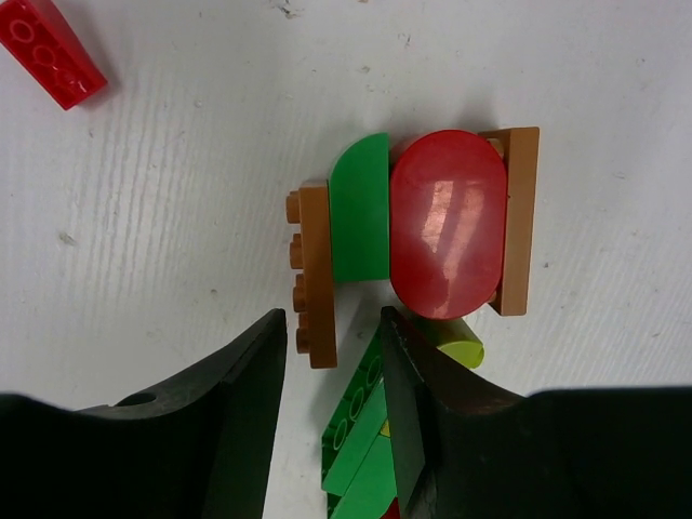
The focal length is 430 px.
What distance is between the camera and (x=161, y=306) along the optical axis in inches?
6.96

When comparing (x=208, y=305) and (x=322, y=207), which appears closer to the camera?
(x=322, y=207)

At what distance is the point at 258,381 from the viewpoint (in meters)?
0.10

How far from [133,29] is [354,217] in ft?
0.34

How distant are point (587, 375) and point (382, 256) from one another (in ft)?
0.40

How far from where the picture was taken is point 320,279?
0.464ft

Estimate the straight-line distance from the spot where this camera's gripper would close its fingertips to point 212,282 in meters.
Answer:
0.06

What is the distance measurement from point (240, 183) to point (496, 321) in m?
0.12

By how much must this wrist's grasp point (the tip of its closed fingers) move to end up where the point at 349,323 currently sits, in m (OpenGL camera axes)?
(0.006, -0.007, -0.033)

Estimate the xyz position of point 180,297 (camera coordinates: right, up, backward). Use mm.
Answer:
(-69, -15, -176)

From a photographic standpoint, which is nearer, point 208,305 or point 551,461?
point 551,461

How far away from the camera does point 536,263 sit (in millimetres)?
177

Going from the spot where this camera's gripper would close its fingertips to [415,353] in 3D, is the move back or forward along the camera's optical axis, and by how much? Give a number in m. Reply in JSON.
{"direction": "back", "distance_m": 0.048}

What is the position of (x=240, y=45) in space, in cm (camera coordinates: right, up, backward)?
(-3.9, 7.8, -15.2)

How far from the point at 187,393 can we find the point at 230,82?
118 mm

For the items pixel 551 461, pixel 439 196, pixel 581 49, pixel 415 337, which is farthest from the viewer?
pixel 581 49

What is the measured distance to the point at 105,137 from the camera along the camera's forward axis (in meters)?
0.16

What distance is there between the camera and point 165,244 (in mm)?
170

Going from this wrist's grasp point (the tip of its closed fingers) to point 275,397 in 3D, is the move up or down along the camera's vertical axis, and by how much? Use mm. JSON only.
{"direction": "down", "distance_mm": 20}

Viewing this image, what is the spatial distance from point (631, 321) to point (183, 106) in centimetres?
20.6

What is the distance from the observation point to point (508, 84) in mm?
158

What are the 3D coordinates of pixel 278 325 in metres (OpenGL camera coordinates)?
(-0.021, -0.019, -0.131)

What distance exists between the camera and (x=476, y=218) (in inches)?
5.41

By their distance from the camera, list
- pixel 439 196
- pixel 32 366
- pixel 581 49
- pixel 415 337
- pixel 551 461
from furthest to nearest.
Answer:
pixel 32 366
pixel 581 49
pixel 439 196
pixel 415 337
pixel 551 461

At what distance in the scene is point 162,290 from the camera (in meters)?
0.17

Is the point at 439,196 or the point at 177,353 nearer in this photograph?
the point at 439,196

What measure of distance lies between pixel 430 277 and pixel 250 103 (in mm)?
91
